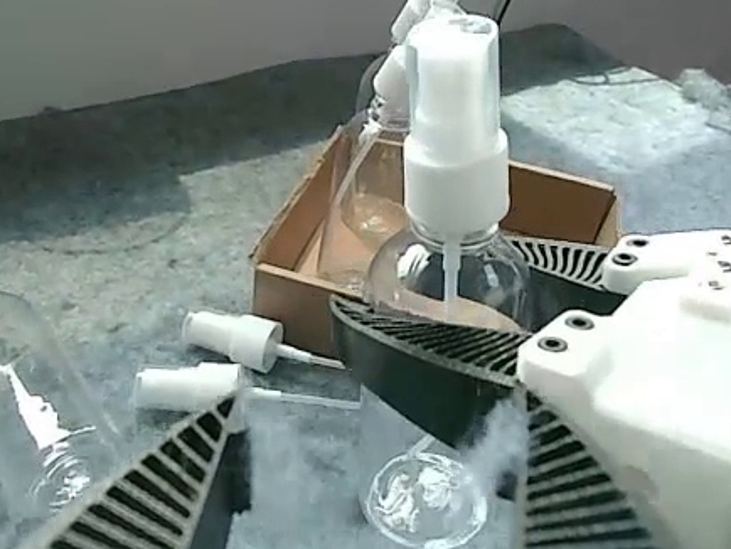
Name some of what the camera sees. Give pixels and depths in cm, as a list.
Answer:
- box wall (298, 246): 38.9 cm
- held bottle (442, 290): 17.9 cm

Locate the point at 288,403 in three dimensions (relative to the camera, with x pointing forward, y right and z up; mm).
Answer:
(316, -32, -54)

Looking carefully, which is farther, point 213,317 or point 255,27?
point 255,27

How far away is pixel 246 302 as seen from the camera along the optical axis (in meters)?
0.36

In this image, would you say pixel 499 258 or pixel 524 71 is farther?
pixel 524 71

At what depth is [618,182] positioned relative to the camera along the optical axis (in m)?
0.52

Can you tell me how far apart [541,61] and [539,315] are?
0.51m

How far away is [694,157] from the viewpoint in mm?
564

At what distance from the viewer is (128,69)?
501 mm

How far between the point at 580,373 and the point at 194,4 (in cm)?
44.8

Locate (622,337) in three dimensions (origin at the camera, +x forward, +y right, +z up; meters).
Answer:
(0.143, 0.046, -0.012)

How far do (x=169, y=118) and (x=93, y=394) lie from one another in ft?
0.81

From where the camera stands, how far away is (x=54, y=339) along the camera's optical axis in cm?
32.4

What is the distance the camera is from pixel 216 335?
0.32 metres

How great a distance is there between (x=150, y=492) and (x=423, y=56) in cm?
10.1

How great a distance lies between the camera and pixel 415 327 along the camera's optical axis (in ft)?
0.55

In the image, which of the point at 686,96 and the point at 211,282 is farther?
the point at 686,96

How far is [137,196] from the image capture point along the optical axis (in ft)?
1.38
